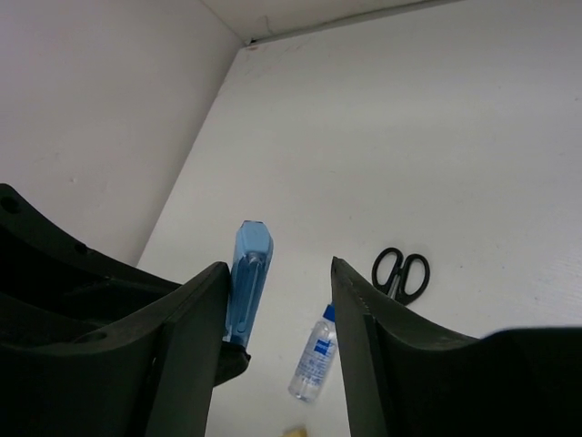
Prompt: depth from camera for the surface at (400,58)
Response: It's roughly 50.6 centimetres from the lens.

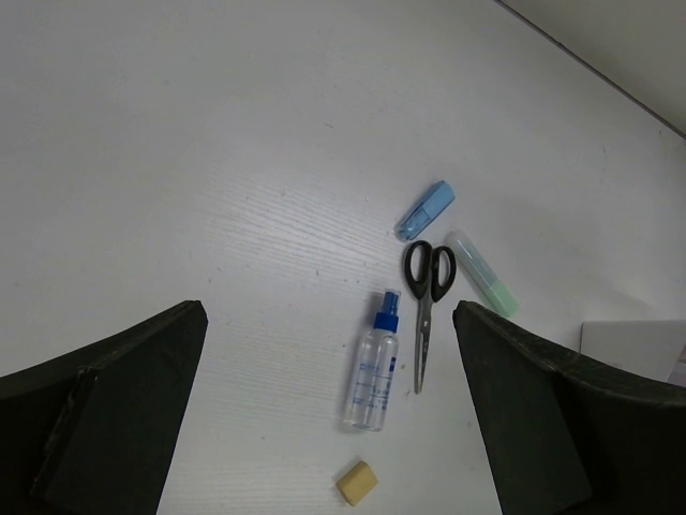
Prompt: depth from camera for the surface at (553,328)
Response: It's roughly 53.1 centimetres from the lens.

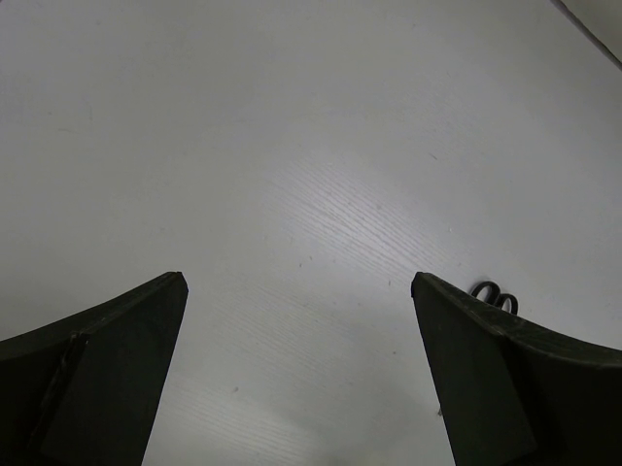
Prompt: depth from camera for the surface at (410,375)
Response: It's roughly 40.0 centimetres from the lens.

